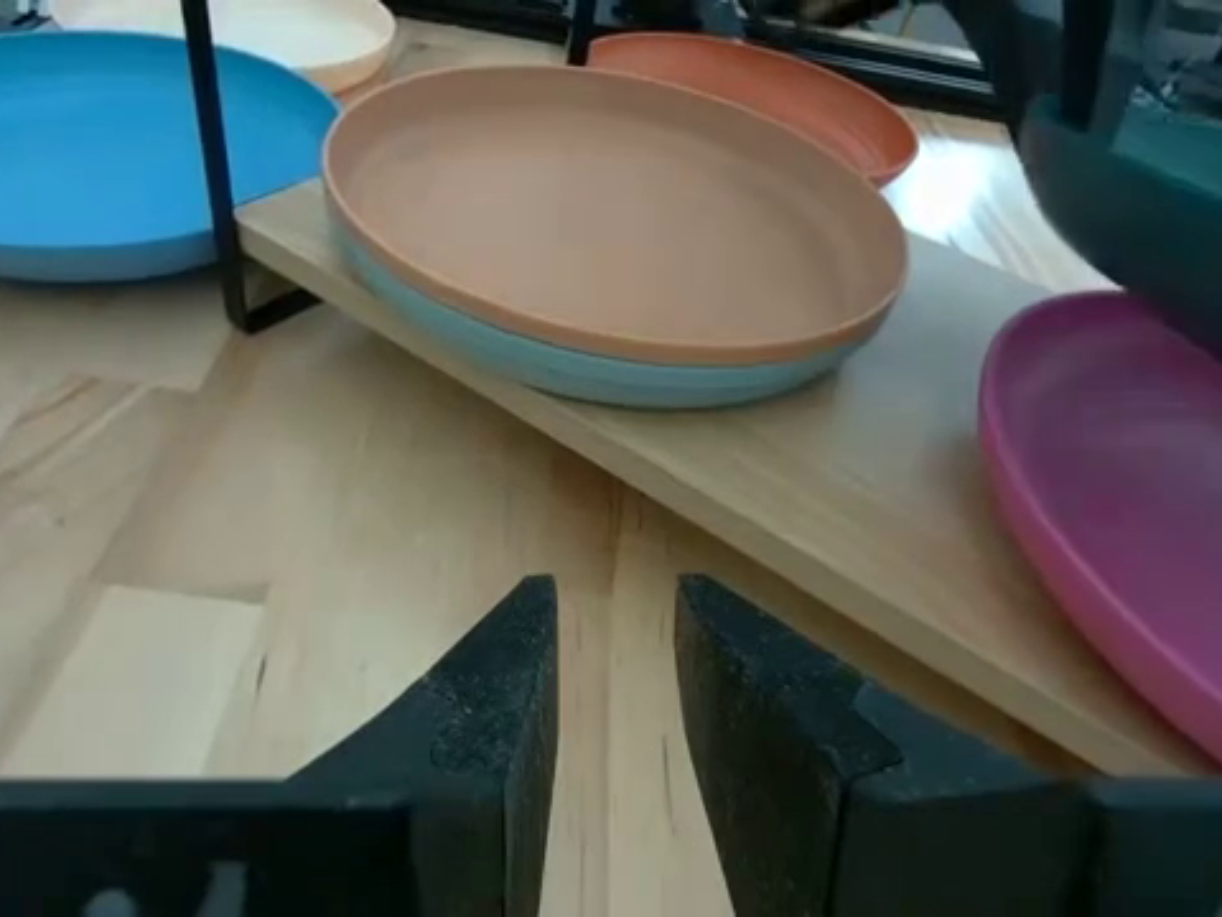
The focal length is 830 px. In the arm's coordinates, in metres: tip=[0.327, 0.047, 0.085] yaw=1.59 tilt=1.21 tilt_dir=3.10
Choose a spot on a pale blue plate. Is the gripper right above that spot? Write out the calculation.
Pale blue plate: at (579, 362)
Going straight down, the gripper lands at: (530, 892)
Offset right in the image ≈ 0.001 m
Offset up in the image ≈ 0.103 m
Image right, in the arm's axes = (cos(yaw), sin(yaw)) = (cos(1.59), sin(1.59)) = (-0.019, 1.000)
Image up, in the arm's axes = (-sin(yaw), cos(yaw)) = (-1.000, -0.019)
Move = offset right * image right + offset up * image up = 0.001 * (-0.019, 1.000) + 0.103 * (-1.000, -0.019) = (-0.103, -0.001) m
New position = tip + move = (0.327, 0.047) + (-0.103, -0.001) = (0.224, 0.046) m
Distance to move = sqrt((-0.103)^2 + (-0.001)^2) = 0.103 m
Lined up (within 0.02 m)? 0.103 >= 0.02, so no
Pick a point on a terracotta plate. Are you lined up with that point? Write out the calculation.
Terracotta plate: at (604, 207)
Going straight down, the gripper lands at: (530, 892)
Offset right in the image ≈ 0.014 m
Offset up in the image ≈ 0.210 m
Image right, in the arm's axes = (cos(yaw), sin(yaw)) = (cos(1.59), sin(1.59)) = (-0.019, 1.000)
Image up, in the arm's axes = (-sin(yaw), cos(yaw)) = (-1.000, -0.019)
Move = offset right * image right + offset up * image up = 0.014 * (-0.019, 1.000) + 0.210 * (-1.000, -0.019) = (-0.210, 0.010) m
New position = tip + move = (0.327, 0.047) + (-0.210, 0.010) = (0.117, 0.057) m
Distance to move = sqrt((-0.210)^2 + 0.010^2) = 0.210 m
Lined up (within 0.02 m)? 0.210 >= 0.02, so no
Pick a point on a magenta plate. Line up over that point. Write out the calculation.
Magenta plate: at (1164, 510)
Going straight down, the gripper lands at: (530, 892)
Offset right in the image ≈ 0.170 m
Offset up in the image ≈ 0.094 m
Image right, in the arm's axes = (cos(yaw), sin(yaw)) = (cos(1.59), sin(1.59)) = (-0.019, 1.000)
Image up, in the arm's axes = (-sin(yaw), cos(yaw)) = (-1.000, -0.019)
Move = offset right * image right + offset up * image up = 0.170 * (-0.019, 1.000) + 0.094 * (-1.000, -0.019) = (-0.097, 0.168) m
New position = tip + move = (0.327, 0.047) + (-0.097, 0.168) = (0.230, 0.215) m
Distance to move = sqrt((-0.097)^2 + 0.168^2) = 0.194 m
Lined up already (within 0.02 m)? 0.194 >= 0.02, so no
